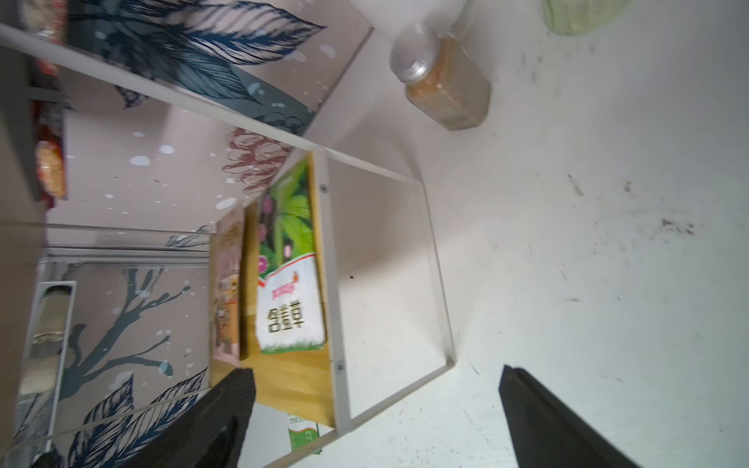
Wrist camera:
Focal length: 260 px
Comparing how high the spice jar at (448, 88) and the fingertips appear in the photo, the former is higher.
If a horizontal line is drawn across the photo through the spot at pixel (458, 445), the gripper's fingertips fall above it.
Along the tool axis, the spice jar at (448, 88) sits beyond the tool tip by 20 centimetres.
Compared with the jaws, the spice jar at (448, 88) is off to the right.
